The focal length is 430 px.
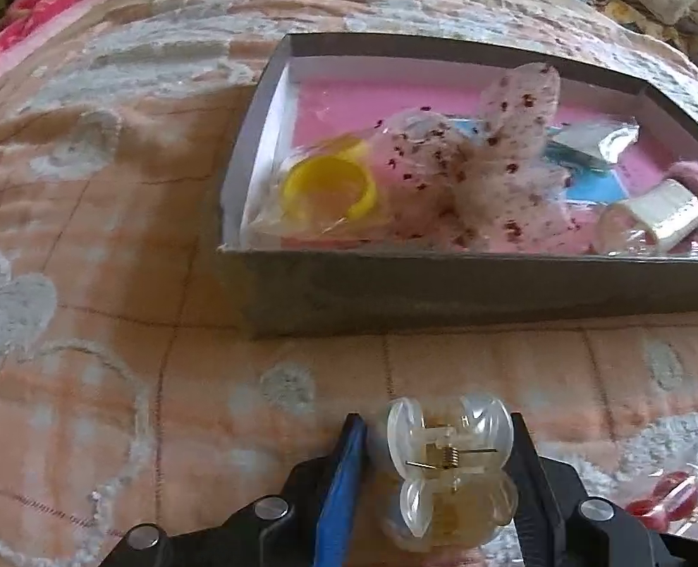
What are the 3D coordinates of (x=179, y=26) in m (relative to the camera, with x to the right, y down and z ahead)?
(-0.206, -0.291, 0.406)

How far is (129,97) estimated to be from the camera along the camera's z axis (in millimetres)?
279

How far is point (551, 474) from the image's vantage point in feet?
0.262

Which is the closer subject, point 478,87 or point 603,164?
point 603,164

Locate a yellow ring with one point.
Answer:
[331, 195]

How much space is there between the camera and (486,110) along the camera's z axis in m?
0.164

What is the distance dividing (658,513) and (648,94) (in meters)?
0.345

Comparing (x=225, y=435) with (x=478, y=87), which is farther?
(x=478, y=87)

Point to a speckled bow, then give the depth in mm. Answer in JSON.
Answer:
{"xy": [503, 155], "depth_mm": 150}

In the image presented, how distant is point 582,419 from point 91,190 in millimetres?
251

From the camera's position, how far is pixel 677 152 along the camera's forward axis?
259mm

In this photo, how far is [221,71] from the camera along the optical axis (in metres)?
0.301

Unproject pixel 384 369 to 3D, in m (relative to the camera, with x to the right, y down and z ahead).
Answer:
(0.011, 0.028, 0.138)

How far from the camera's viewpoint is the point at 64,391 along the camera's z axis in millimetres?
127

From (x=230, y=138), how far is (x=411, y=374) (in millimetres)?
168

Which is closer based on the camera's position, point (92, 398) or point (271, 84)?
point (92, 398)

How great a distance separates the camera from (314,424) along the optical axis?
0.126 m

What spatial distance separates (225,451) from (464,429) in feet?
0.230

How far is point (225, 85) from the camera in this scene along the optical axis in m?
0.282

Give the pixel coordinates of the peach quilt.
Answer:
(44,296)

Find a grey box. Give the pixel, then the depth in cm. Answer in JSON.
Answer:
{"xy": [503, 290], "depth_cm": 13.3}
